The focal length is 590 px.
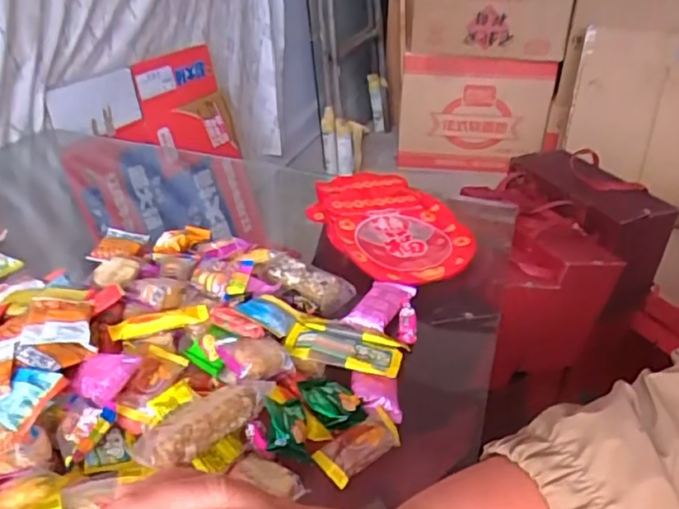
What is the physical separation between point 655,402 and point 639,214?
2.028 ft

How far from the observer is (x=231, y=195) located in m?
1.399

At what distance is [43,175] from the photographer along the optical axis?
984 mm

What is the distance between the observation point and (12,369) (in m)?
0.428

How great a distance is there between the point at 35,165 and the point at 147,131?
0.834ft

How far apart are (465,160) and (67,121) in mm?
1160

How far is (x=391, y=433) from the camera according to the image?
437mm

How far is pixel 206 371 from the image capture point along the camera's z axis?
479 mm

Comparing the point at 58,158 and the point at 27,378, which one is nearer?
the point at 27,378

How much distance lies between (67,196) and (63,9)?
12.22 inches

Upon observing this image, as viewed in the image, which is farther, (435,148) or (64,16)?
(435,148)

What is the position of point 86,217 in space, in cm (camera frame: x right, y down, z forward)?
(-46.4, -6.9, 107.5)

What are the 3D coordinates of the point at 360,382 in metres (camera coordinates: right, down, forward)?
(0.017, 0.103, 0.470)

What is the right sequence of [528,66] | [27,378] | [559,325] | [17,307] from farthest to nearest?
1. [528,66]
2. [559,325]
3. [17,307]
4. [27,378]

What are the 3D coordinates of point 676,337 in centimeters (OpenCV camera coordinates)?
(55.5, 13.6, 96.2)

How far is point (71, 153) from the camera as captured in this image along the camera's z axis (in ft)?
3.466

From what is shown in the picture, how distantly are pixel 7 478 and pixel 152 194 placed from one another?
0.874 m

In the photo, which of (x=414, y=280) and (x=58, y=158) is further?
(x=58, y=158)

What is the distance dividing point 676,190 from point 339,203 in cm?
121.9

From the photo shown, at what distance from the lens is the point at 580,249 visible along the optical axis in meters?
0.818

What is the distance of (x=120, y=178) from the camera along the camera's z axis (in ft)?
3.703

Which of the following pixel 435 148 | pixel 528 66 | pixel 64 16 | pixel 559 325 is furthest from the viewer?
pixel 435 148

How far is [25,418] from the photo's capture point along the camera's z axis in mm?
395
